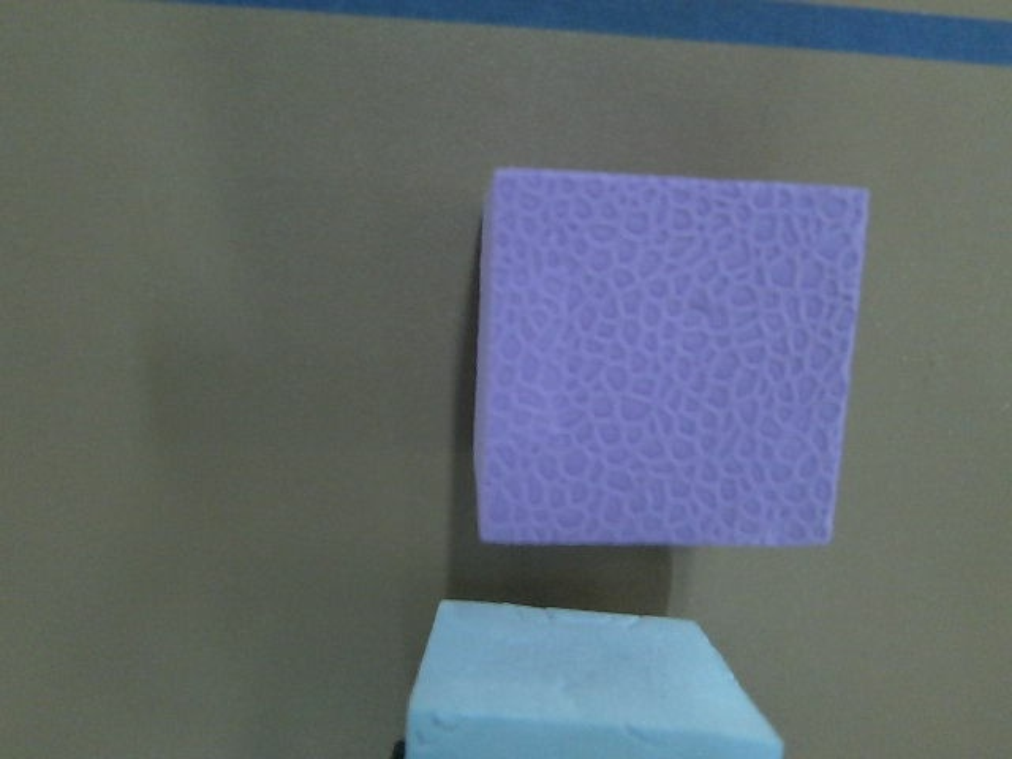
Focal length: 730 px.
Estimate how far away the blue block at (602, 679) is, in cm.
13.4
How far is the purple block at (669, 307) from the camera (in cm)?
11.9
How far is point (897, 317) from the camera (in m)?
0.183
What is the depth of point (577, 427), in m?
0.119
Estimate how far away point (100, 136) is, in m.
0.162
